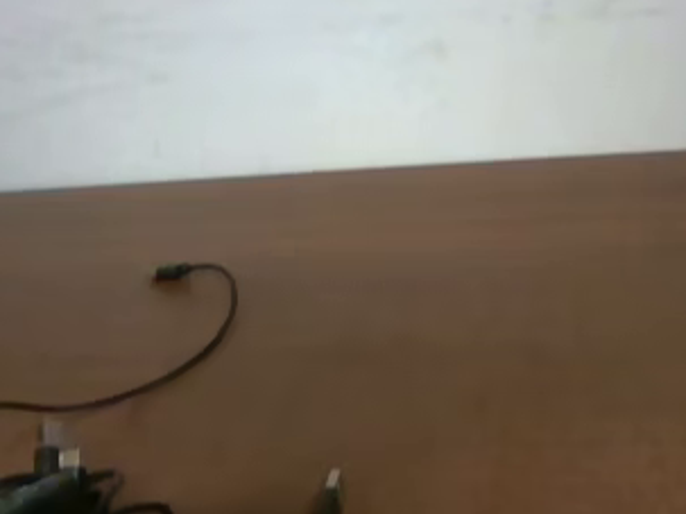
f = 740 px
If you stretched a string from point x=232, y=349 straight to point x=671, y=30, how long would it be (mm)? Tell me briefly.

The 3D distance between point x=232, y=349 and point x=671, y=30 comes to 398 mm.

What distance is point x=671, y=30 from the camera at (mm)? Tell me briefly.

From the viewpoint of this photo, point x=671, y=30 is 532 mm away.

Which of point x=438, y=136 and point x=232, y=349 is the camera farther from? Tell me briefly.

Looking at point x=438, y=136 and point x=232, y=349, the one further back is point x=438, y=136.

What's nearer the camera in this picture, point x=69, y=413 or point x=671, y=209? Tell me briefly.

Weighing point x=69, y=413 against point x=671, y=209 for camera distance, the nearer is point x=69, y=413.

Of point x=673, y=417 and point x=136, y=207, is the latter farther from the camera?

Yes.

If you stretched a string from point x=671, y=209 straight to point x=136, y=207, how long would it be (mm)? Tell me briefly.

As the crow flies, point x=671, y=209 to point x=136, y=207 is 442 mm.

